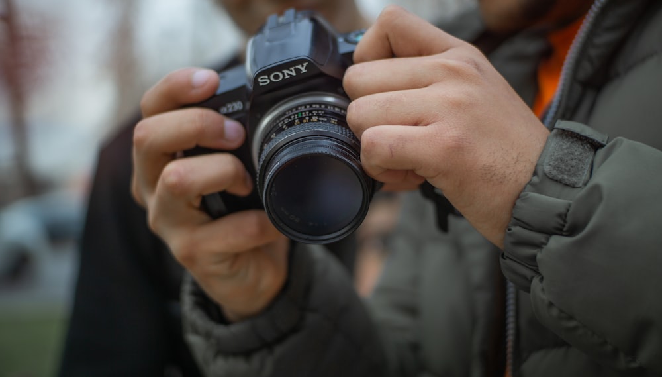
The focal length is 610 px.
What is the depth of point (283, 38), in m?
0.339
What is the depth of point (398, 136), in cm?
27.6
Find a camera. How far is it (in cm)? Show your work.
Pixel: (296, 130)
Edges: (284, 13), (308, 242)
Span in pixels = sqrt((308 - 284)**2 + (242 - 13)**2) = 230 px
Physical span ~ 12.4 cm
Distance from the camera = focal length * physical span / span in pixels = 610 * 12.4 / 230 = 32.9 cm
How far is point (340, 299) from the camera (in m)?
0.403
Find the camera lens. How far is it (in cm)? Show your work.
Pixel: (312, 169)
Edges: (296, 97), (326, 242)
Span in pixels = sqrt((326 - 296)**2 + (242 - 97)**2) = 148 px
Physical span ~ 7.7 cm
Distance from the camera = focal length * physical span / span in pixels = 610 * 7.7 / 148 = 31.7 cm
